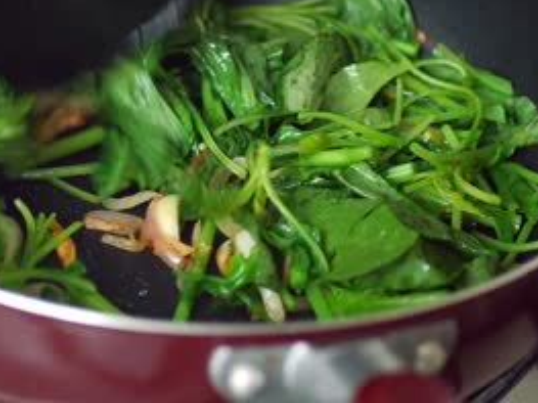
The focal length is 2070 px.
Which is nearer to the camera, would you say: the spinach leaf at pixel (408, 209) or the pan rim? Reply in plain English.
Should be the pan rim.

